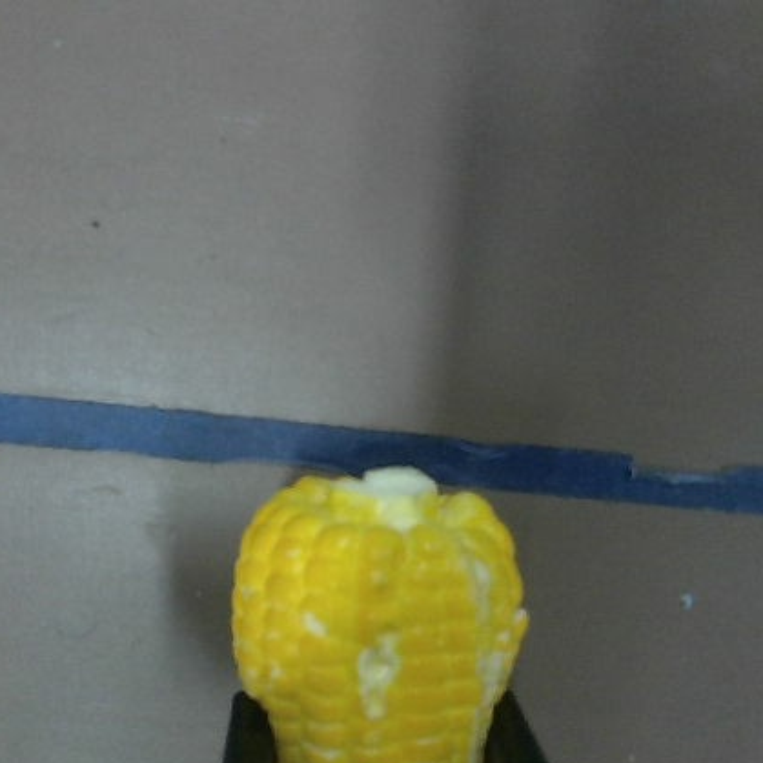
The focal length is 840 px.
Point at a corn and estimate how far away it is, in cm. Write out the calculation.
Pixel: (379, 623)
Edges: (239, 671), (508, 671)
Span in pixels = 508 - 239 = 269 px
Actual span ~ 4.2 cm
Distance = focal length * actual span / span in pixels = 840 * 4.2 / 269 = 13.1 cm
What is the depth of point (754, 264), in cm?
16.5
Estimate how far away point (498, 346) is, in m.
0.168
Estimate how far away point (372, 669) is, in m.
0.125
